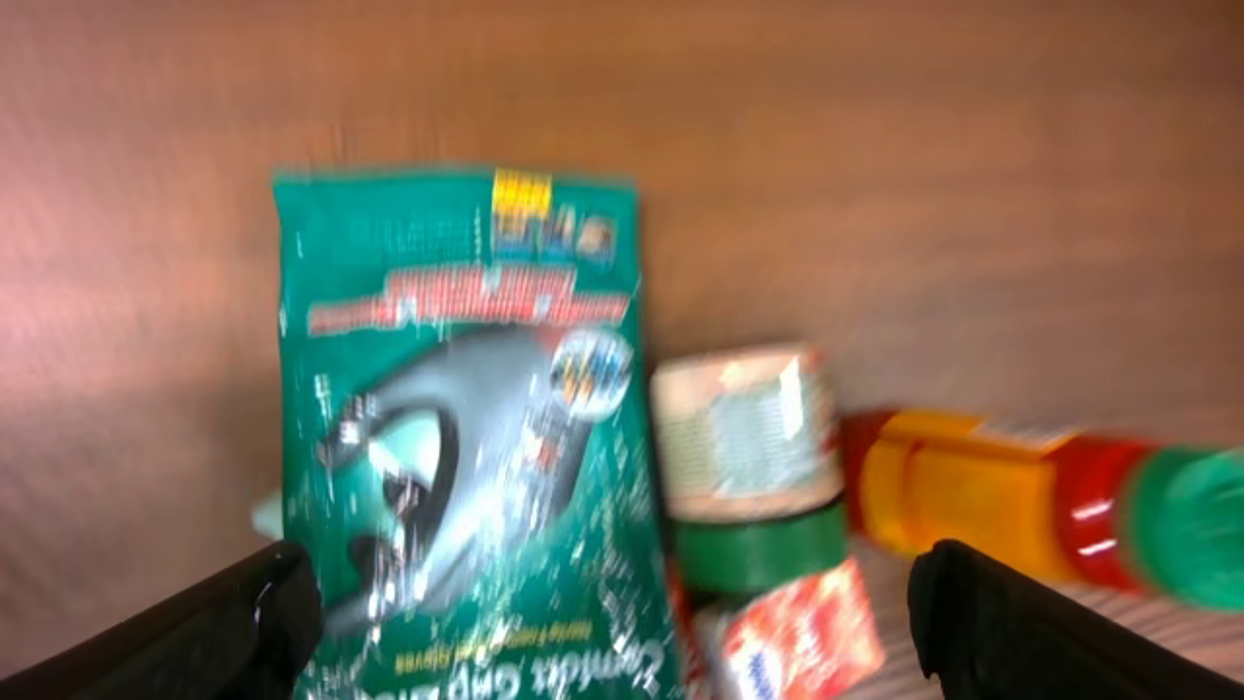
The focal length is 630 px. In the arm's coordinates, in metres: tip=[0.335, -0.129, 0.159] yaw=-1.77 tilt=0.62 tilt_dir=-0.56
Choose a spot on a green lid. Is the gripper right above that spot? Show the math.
Green lid: at (1186, 508)
Spot straight below the gripper: (529, 492)
Offset right in the picture ≈ 0.155 m
Offset up in the picture ≈ 0.004 m
Picture right, in the arm's axes = (cos(yaw), sin(yaw)) = (cos(-1.77), sin(-1.77)) = (-0.198, -0.980)
Picture up, in the arm's axes = (-sin(yaw), cos(yaw)) = (0.980, -0.198)
Move = offset right * picture right + offset up * picture up = 0.155 * (-0.198, -0.980) + 0.004 * (0.980, -0.198) = (-0.027, -0.153) m
Target = tip + move = (0.335, -0.129) + (-0.027, -0.153) = (0.308, -0.282) m
Length of the move = sqrt((-0.027)^2 + (-0.153)^2) = 0.155 m
Lined up (within 0.02 m)? 0.155 >= 0.02, so no
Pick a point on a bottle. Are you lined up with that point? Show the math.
Bottle: at (1095, 508)
Spot straight below the gripper: (529, 492)
Offset right in the picture ≈ 0.146 m
Offset up in the picture ≈ 0.002 m
Picture right, in the arm's axes = (cos(yaw), sin(yaw)) = (cos(-1.77), sin(-1.77)) = (-0.198, -0.980)
Picture up, in the arm's axes = (-sin(yaw), cos(yaw)) = (0.980, -0.198)
Move = offset right * picture right + offset up * picture up = 0.146 * (-0.198, -0.980) + 0.002 * (0.980, -0.198) = (-0.027, -0.143) m
Target = tip + move = (0.335, -0.129) + (-0.027, -0.143) = (0.308, -0.272) m
Length of the move = sqrt((-0.027)^2 + (-0.143)^2) = 0.146 m
Lined up (within 0.02 m)? 0.146 >= 0.02, so no
